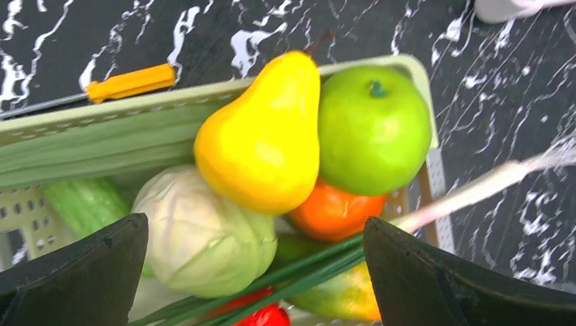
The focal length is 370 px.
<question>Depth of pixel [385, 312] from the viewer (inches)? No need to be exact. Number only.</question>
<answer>5</answer>
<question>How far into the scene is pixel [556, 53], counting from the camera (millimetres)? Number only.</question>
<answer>363</answer>
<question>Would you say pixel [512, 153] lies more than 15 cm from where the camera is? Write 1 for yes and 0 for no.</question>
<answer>1</answer>
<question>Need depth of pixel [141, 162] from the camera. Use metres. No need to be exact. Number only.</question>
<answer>0.22</answer>
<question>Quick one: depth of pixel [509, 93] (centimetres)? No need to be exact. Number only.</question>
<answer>35</answer>
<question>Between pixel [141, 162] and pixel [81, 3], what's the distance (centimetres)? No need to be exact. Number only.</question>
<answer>16</answer>
